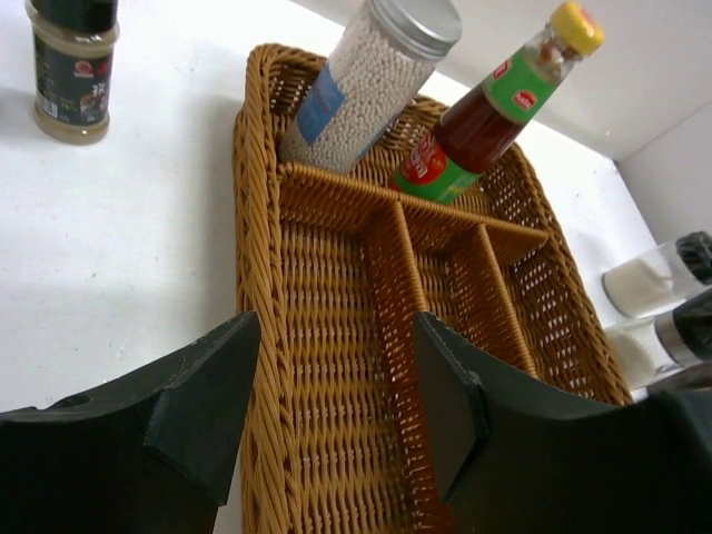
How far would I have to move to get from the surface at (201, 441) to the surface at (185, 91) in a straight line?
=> 316 mm
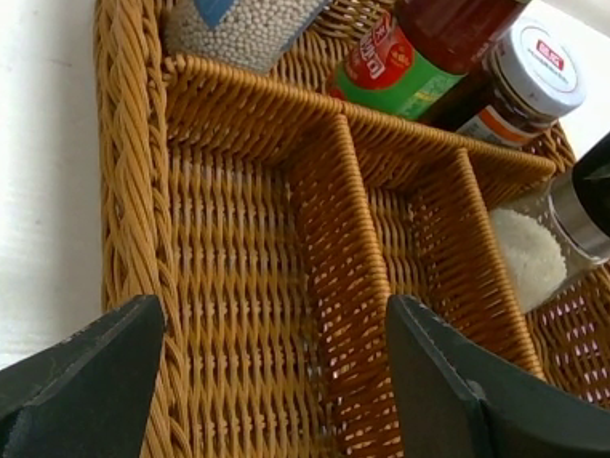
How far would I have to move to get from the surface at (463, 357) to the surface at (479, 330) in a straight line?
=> 233 mm
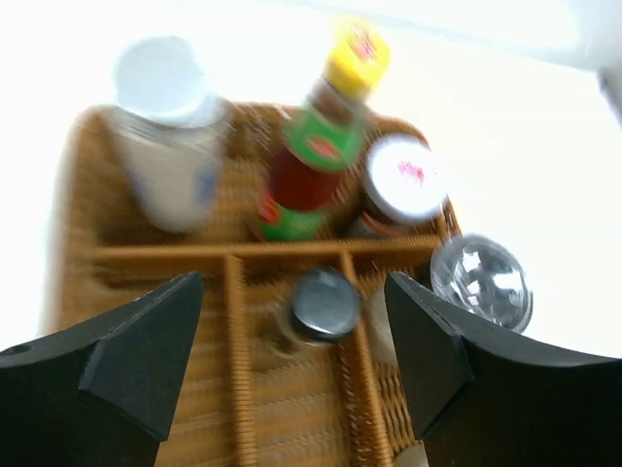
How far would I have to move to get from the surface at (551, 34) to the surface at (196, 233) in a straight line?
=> 572 mm
